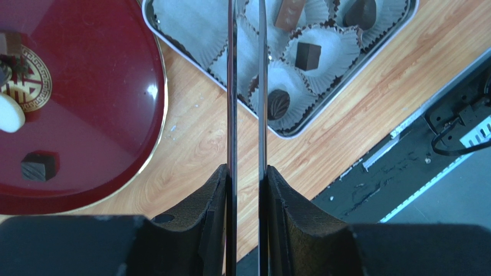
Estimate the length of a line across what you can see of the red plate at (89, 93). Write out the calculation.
Real span ≈ 14.8 cm
Edges: (22, 107), (165, 107)
Span in the image = 165 − 22 = 143 px
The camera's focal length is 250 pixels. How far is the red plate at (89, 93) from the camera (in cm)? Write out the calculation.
Depth = focal length × real span ÷ span in the image = 250 × 14.8 ÷ 143 = 25.9 cm
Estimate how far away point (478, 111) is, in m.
0.332
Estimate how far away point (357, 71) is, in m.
0.240
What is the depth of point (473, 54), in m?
0.311
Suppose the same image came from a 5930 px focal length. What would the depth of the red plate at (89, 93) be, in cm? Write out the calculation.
Depth = focal length × real span ÷ span in the image = 5930 × 14.8 ÷ 143 = 613.7 cm
